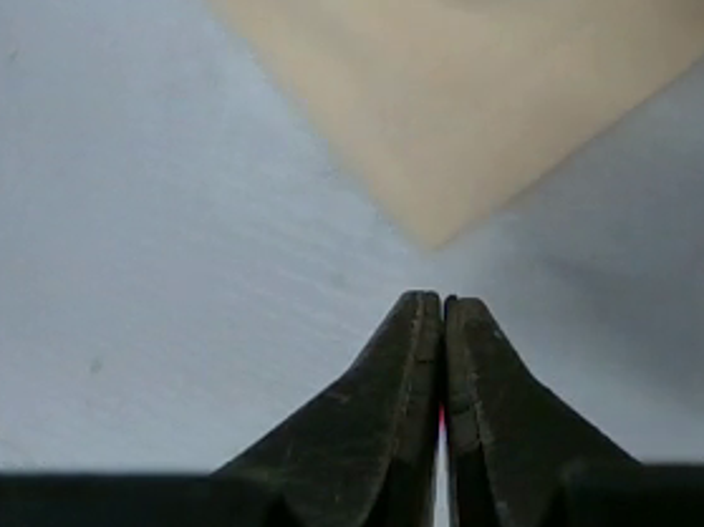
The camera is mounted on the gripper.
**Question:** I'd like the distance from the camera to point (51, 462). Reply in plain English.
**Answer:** Along the camera's viewing axis, point (51, 462) is 0.234 m out.

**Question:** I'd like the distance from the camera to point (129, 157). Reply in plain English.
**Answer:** From the viewpoint of this photo, point (129, 157) is 0.192 m away.

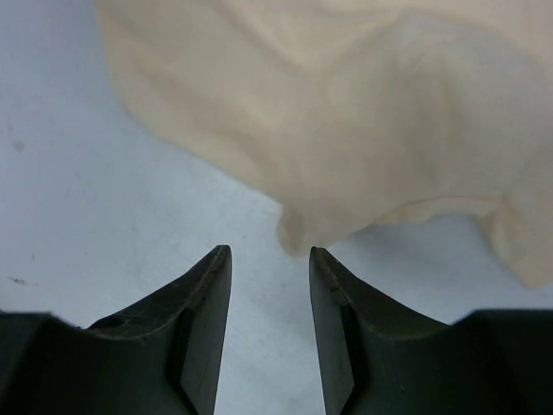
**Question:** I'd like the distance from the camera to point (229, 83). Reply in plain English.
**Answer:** Along the camera's viewing axis, point (229, 83) is 0.199 m out.

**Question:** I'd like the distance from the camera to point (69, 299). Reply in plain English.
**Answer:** From the viewpoint of this photo, point (69, 299) is 0.274 m away.

